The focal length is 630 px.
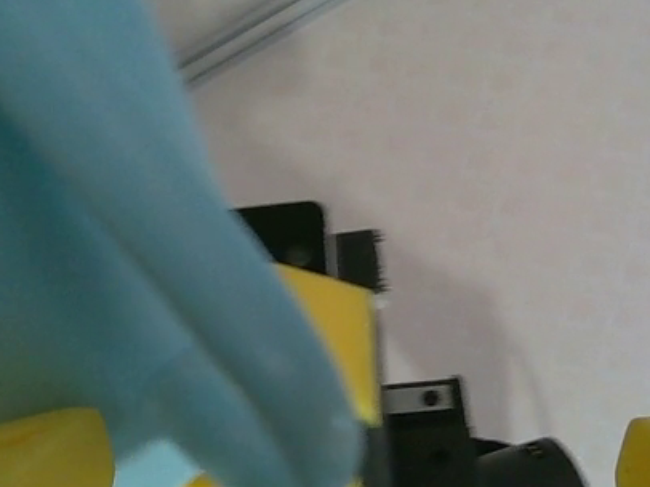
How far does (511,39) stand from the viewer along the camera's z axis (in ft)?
2.42

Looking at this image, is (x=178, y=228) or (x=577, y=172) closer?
(x=178, y=228)

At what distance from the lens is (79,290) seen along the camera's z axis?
90mm

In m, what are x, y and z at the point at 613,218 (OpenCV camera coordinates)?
(0.322, -0.028, 0.680)

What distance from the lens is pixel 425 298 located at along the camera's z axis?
68.6 centimetres

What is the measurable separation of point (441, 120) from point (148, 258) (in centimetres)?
69.3

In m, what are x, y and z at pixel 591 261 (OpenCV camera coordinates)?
(0.293, 0.020, 0.673)

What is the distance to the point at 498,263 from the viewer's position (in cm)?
68.5

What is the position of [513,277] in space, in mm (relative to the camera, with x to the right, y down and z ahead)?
(207, 38, 680)

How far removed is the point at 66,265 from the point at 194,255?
30 mm

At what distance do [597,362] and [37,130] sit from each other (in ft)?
2.23

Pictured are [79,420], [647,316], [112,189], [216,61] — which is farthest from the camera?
[216,61]

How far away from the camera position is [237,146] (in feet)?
2.47

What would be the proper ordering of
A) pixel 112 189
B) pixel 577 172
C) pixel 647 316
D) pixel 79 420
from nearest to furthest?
pixel 112 189
pixel 79 420
pixel 647 316
pixel 577 172

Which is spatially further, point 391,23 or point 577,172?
point 391,23

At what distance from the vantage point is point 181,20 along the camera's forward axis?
0.70 m

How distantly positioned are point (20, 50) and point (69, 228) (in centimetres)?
2.7

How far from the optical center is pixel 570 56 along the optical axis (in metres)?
0.73

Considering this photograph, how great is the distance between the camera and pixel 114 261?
89 millimetres

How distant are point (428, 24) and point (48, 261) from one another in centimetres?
73.7

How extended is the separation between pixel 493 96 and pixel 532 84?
1.88 inches

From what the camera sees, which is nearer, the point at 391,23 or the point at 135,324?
the point at 135,324

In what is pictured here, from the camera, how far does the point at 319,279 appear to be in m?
0.14
